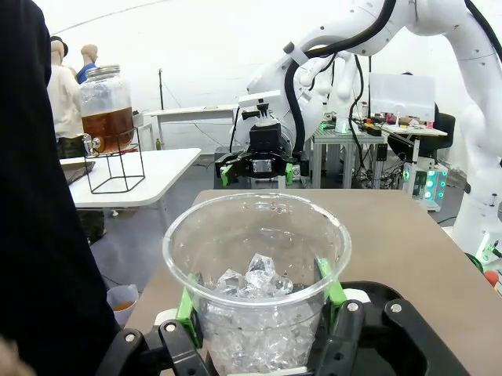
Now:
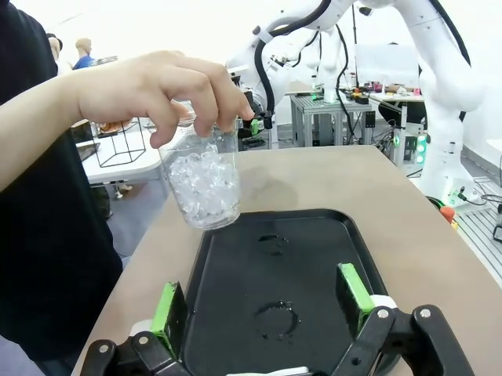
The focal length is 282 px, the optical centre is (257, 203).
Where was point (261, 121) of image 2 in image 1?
[296, 166]
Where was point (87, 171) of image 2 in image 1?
[76, 197]
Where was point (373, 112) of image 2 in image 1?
[385, 145]
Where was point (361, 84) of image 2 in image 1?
[372, 115]
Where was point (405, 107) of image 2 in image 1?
[417, 141]
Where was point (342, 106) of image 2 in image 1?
[354, 138]
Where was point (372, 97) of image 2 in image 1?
[384, 129]
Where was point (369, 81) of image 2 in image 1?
[383, 111]
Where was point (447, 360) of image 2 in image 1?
on the gripper
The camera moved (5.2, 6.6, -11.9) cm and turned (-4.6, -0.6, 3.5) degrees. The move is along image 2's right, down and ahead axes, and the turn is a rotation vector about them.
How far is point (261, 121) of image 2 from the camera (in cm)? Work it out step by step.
Match in image 1: (296, 166)
Lens distortion: small
With the camera's turn undone = (296, 166) rotated by (4.6, 0.6, -3.5) degrees = (297, 140)
Shift in x = 297 - 261 = 36 px
Pixels from centre = 297 - 257 = 40 px
Depth = (focal length * move right - pixels from centre * move ahead) / shift = (282 * 5.2 - 40 * (-11.9)) / 36 = (1466.4 - (-476)) / 36 = 1942.4 / 36 = 54.0 cm
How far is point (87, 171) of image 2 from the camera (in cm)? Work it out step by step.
Match in image 1: (76, 197)
Lens distortion: too large to triangulate
Depth by eye: about 88.2 cm
